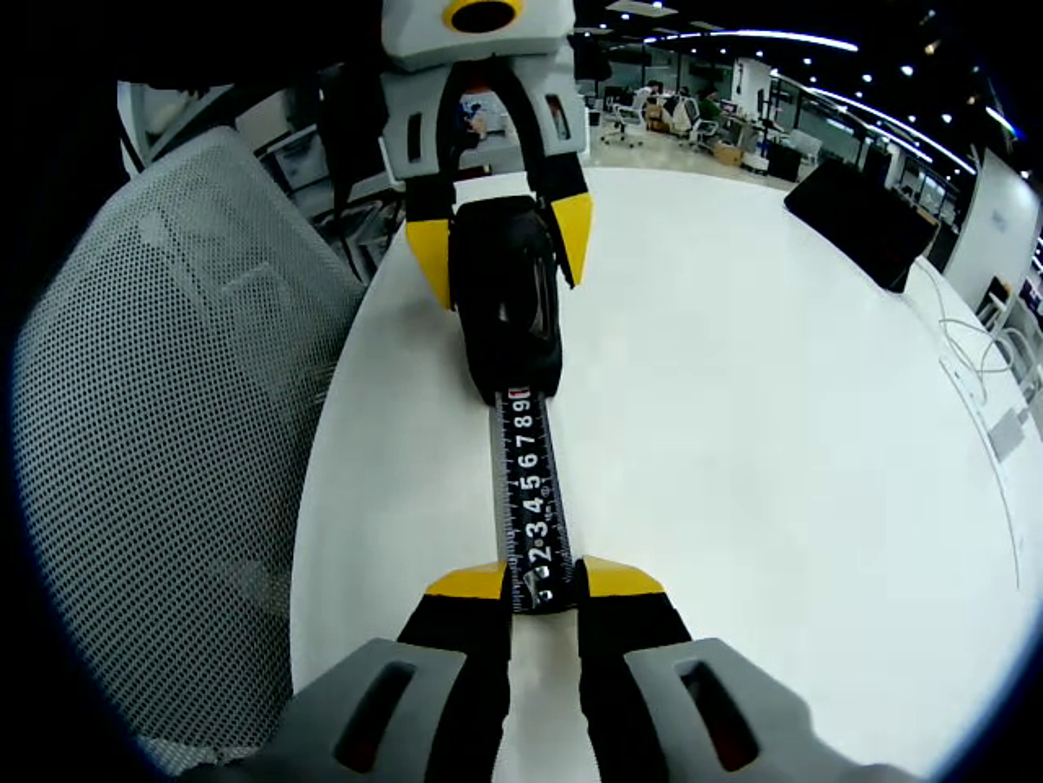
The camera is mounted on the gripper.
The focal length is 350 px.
> Tell me the width of the tape measure in the real world. Tell me briefly.
The tape measure is roughly 2.3 centimeters across.
